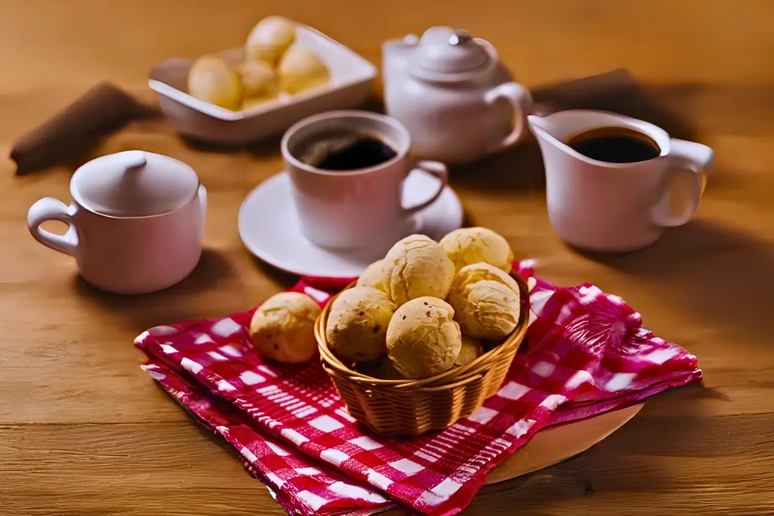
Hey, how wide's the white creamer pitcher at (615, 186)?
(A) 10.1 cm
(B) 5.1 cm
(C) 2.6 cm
A
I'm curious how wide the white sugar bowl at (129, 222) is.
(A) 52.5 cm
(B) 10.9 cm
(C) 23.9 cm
B
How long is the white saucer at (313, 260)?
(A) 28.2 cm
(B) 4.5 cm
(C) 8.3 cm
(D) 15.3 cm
D
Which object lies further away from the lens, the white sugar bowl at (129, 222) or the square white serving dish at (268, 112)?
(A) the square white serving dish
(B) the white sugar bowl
A
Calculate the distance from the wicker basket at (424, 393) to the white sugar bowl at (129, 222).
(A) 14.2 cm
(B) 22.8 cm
B
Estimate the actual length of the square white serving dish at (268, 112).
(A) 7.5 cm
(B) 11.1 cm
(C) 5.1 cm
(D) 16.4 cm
D
